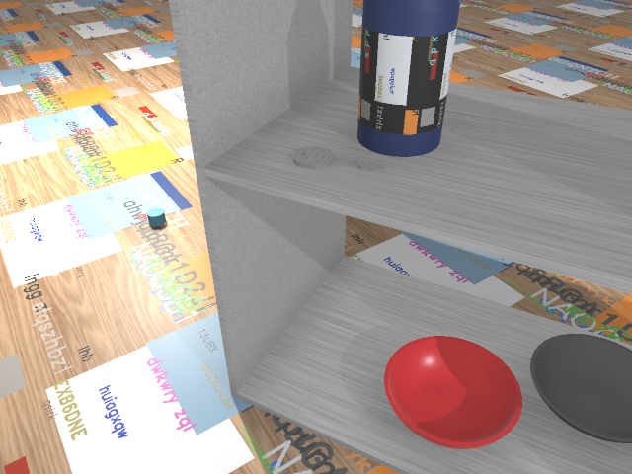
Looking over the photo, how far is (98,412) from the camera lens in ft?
1.434

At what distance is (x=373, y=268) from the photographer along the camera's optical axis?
1.901 feet

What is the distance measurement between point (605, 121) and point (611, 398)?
22.7cm

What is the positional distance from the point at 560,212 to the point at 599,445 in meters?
0.233

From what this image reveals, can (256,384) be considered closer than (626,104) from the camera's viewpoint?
Yes

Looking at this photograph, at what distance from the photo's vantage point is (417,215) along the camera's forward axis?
274 mm

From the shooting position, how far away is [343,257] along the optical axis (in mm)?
596

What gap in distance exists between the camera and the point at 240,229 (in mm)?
377

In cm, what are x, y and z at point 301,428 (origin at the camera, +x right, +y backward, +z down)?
(-1.2, -42.4, 15.4)

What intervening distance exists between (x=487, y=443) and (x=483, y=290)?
214 millimetres

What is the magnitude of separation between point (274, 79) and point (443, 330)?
286mm

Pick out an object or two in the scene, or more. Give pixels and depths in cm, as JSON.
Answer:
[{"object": "cap", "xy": [156, 216], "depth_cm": 65.2}, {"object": "bowl", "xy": [587, 384], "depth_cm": 44.5}]

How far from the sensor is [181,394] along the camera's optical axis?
45.1cm

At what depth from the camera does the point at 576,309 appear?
533mm

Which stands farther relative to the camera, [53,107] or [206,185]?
[53,107]

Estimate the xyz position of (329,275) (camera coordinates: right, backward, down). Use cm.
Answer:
(1.4, -57.0, 4.1)

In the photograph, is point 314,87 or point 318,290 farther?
point 318,290

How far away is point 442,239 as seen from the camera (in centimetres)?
26.4
